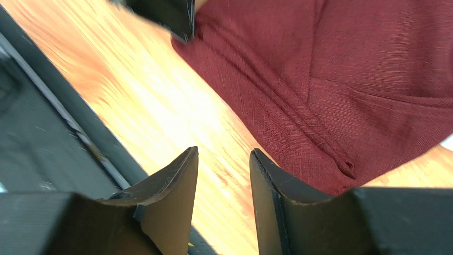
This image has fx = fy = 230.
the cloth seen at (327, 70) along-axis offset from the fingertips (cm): 9.9
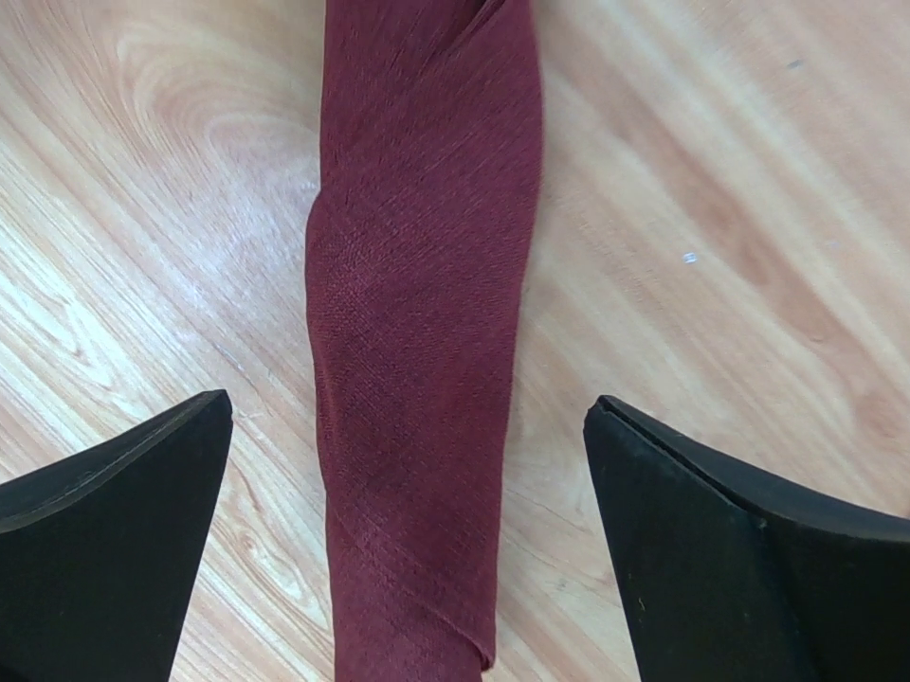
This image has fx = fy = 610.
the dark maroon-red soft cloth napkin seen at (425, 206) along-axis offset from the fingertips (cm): 6.9
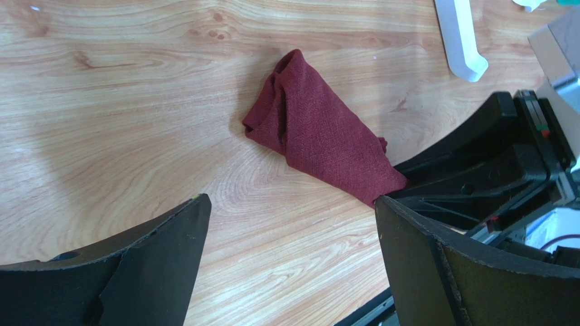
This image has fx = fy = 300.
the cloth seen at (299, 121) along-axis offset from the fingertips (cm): 7.0
